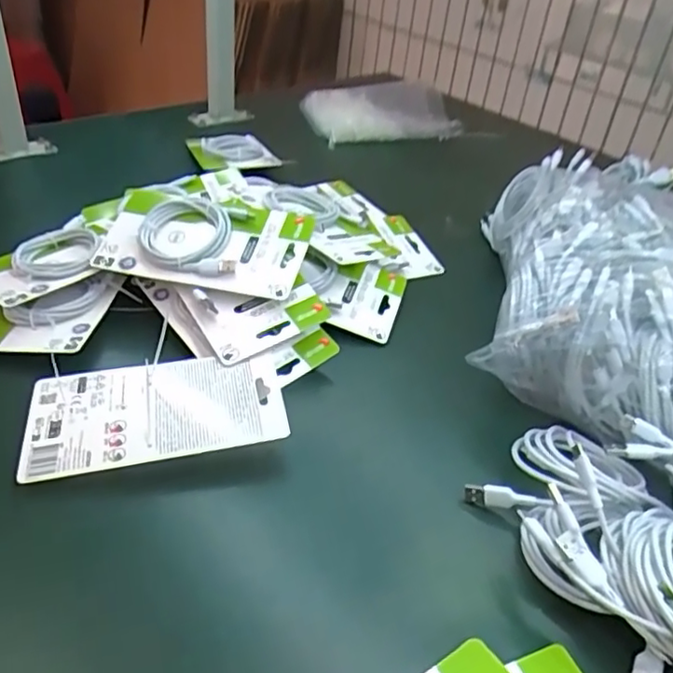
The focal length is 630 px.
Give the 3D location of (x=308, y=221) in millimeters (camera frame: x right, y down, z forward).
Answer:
(-25, -100, 549)

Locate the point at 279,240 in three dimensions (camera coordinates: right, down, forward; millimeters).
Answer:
(-50, -84, 545)

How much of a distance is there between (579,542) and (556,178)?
371 mm

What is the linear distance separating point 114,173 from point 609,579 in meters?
0.751

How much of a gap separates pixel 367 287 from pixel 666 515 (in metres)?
0.314

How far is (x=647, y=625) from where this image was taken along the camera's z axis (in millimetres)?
330

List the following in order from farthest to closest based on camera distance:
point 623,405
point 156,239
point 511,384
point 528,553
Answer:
point 156,239
point 511,384
point 623,405
point 528,553

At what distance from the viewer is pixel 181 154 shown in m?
0.853

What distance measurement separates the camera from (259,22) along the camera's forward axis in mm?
1350

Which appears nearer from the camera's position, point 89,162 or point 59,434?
point 59,434

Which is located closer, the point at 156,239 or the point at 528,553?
the point at 528,553

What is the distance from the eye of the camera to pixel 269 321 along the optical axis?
0.520 metres

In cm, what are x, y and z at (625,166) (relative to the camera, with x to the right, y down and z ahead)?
(29.5, -17.4, 64.1)

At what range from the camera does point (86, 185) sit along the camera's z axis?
827mm

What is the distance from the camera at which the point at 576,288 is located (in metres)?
0.464

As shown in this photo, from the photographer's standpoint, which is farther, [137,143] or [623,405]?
[137,143]

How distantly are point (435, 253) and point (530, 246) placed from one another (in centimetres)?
15.6

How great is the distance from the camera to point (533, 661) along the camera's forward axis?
0.352 metres

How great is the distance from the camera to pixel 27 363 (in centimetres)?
50.4

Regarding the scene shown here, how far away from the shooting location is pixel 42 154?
815 mm

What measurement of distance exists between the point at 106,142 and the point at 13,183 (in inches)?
5.13

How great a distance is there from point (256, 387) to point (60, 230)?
271mm

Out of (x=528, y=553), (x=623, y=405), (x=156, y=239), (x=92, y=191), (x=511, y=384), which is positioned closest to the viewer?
(x=528, y=553)
